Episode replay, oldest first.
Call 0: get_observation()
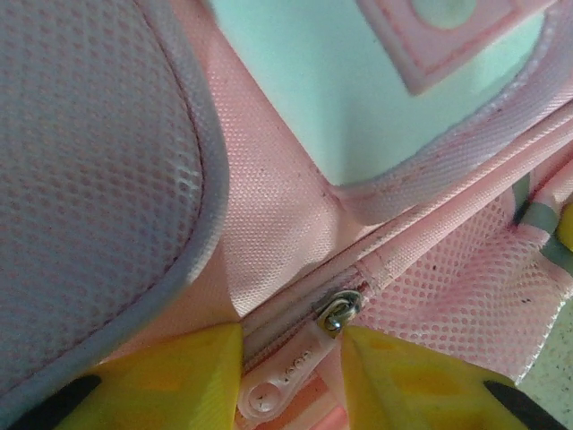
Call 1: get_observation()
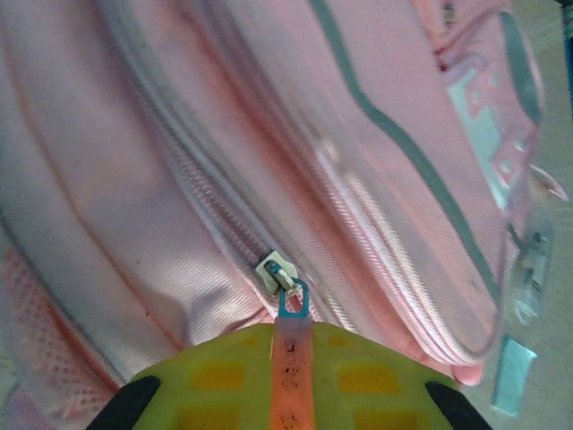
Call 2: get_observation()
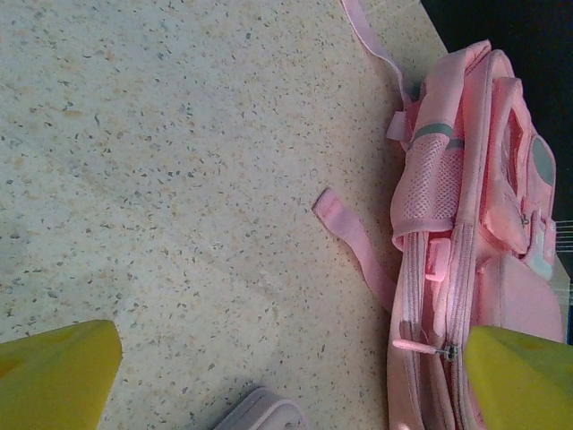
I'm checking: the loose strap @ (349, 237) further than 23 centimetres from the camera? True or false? True
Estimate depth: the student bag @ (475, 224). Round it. 28 centimetres
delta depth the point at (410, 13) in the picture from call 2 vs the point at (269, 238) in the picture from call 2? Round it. 15 centimetres
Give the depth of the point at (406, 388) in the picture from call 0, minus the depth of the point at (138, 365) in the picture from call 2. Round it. -12 centimetres
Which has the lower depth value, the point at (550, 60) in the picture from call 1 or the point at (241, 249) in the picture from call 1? The point at (241, 249) in the picture from call 1
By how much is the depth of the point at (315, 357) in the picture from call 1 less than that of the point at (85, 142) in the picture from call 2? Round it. 10 centimetres
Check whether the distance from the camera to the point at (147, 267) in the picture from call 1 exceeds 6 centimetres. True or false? True
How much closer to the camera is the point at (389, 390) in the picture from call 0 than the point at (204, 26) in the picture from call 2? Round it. 16 centimetres
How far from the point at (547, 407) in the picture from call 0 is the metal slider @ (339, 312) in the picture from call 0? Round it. 14 centimetres
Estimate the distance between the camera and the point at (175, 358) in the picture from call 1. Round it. 7 centimetres
